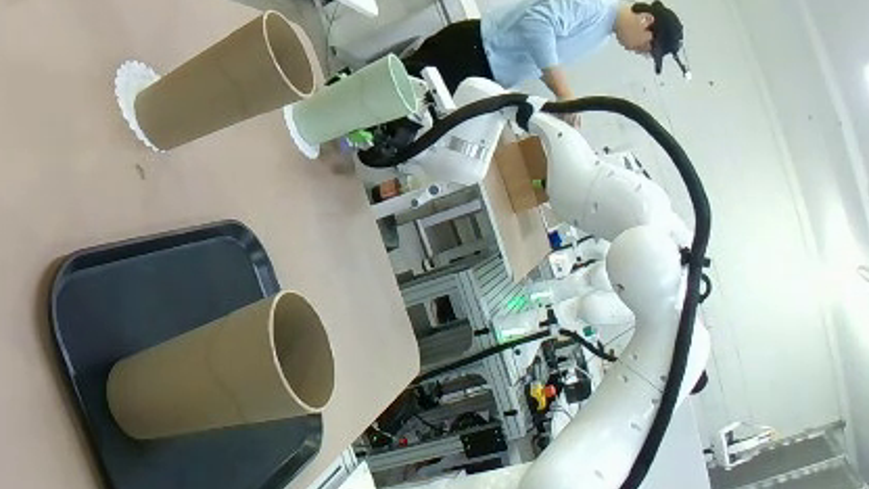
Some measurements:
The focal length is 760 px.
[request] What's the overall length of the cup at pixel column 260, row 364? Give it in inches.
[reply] Approximately 6.8 in.
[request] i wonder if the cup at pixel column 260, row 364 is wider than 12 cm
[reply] no
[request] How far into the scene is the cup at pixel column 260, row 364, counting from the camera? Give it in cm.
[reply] Roughly 48.6 cm from the viewpoint.
